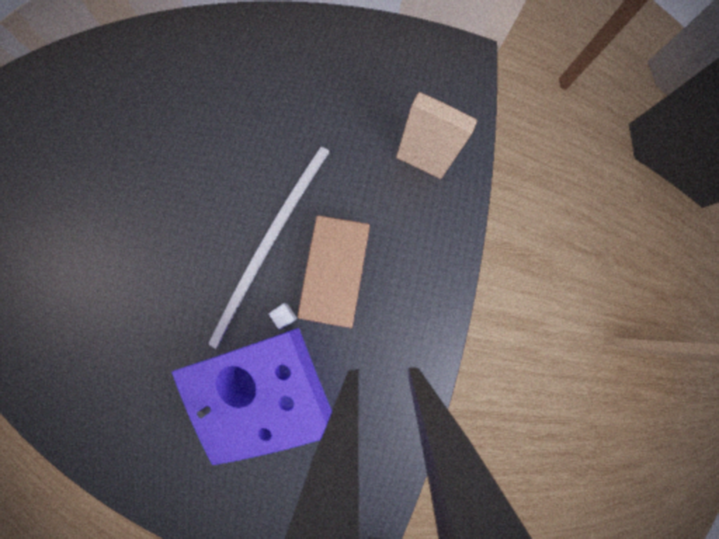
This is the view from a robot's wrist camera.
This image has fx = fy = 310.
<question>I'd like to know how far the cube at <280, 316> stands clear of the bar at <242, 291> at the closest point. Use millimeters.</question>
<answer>45</answer>
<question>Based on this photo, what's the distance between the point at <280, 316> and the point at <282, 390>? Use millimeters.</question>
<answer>88</answer>
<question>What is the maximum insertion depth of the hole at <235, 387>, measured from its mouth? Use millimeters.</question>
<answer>59</answer>
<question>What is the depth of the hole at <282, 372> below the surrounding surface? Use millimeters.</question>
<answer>20</answer>
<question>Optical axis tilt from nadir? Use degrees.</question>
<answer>7</answer>
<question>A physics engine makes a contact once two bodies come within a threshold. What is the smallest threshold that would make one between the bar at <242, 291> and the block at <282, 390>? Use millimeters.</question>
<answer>10</answer>
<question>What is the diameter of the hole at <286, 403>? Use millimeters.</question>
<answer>18</answer>
